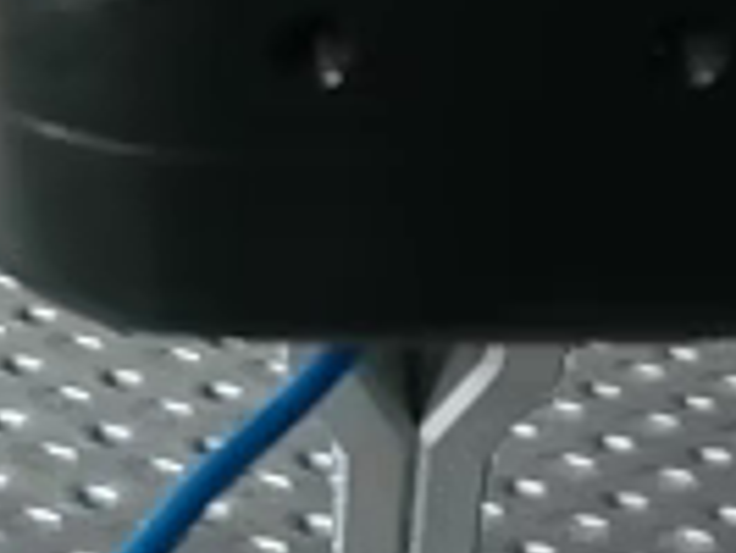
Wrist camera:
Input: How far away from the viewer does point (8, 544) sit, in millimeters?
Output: 278 mm
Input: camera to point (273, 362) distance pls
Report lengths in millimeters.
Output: 345 mm
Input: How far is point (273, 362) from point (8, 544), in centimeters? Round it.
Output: 8 cm
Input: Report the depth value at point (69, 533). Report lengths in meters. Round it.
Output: 0.28 m
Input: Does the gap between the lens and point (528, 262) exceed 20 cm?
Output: no
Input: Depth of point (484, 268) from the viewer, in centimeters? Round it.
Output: 9 cm
